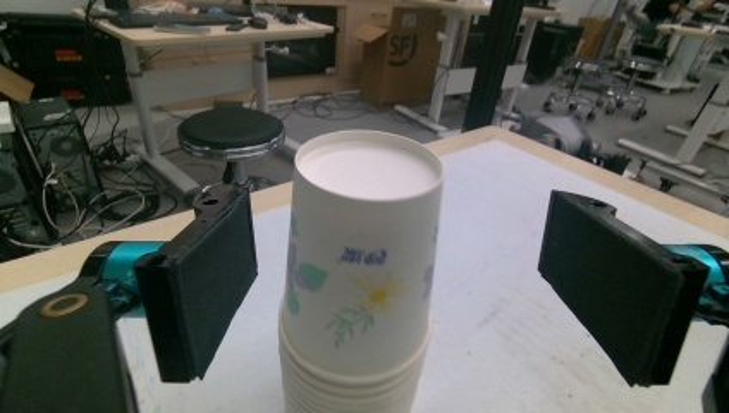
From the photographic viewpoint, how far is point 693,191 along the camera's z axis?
6.404 ft

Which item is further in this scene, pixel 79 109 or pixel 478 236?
pixel 79 109

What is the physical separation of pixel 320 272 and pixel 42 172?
5.244 ft

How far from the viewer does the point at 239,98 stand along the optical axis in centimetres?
238.8

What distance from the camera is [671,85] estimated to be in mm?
4003

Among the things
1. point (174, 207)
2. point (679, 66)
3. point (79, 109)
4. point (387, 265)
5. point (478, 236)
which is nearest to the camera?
point (387, 265)

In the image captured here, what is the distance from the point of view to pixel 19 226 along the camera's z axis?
115.6cm

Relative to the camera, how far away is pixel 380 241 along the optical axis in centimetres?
11.9

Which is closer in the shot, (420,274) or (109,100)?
(420,274)

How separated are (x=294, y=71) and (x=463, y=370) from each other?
2.70 m

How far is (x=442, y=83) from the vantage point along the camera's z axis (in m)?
2.25

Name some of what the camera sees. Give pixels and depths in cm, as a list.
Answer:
- top paper cup (367, 250): 12.0 cm

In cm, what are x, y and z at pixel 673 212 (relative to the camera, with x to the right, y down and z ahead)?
(43.3, 0.9, 52.0)

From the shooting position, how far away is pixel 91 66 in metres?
2.13

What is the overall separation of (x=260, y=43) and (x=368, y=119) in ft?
2.99

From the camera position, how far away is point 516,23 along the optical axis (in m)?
1.28

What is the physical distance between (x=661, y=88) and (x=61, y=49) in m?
5.30

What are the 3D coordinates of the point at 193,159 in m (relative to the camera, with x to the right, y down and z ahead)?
(-0.846, -0.233, 1.838)
